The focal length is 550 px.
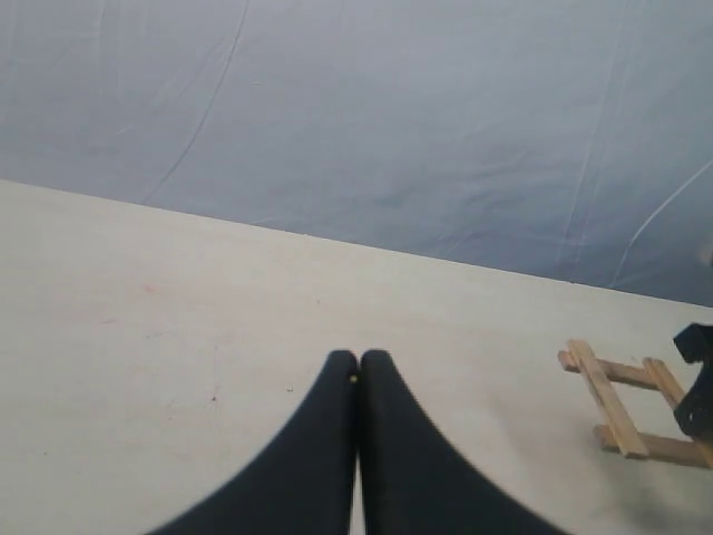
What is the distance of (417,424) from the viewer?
8.6cm

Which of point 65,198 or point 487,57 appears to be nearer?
point 65,198

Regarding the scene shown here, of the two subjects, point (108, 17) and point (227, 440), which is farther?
point (108, 17)

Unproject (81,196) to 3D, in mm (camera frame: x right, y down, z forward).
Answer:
(-315, -53, 638)

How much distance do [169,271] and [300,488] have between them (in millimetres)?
510

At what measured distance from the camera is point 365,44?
30.79 inches

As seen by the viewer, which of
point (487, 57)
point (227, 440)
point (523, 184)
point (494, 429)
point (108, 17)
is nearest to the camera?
point (227, 440)

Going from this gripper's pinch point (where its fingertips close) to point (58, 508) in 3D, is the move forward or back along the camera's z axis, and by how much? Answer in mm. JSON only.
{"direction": "forward", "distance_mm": 181}

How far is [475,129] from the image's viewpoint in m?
0.863

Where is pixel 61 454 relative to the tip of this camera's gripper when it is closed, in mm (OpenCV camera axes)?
(-176, 94, 211)

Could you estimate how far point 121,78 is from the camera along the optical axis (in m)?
0.731

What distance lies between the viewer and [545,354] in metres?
0.610

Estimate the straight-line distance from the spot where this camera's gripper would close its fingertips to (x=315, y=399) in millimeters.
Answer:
29

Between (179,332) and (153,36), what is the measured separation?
17.62 inches

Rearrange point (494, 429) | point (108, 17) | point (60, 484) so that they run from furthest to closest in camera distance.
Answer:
point (108, 17), point (494, 429), point (60, 484)

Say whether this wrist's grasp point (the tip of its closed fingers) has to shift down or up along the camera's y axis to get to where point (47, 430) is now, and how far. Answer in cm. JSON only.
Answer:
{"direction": "down", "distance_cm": 8.4}

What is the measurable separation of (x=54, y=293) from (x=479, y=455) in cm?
37.3

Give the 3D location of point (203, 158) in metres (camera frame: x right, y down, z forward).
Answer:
(-0.217, -0.120, 0.789)

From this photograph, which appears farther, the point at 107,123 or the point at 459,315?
the point at 107,123

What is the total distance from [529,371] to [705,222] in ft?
2.154

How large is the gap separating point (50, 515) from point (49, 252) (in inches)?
11.31

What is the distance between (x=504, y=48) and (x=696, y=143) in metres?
0.394

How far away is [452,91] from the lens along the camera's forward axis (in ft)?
2.737

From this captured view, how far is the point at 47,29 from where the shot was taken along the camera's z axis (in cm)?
69.5

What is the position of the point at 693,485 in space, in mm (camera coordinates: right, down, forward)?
(291, 208, 474)

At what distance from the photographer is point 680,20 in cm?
85.5

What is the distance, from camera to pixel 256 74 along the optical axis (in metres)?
0.767
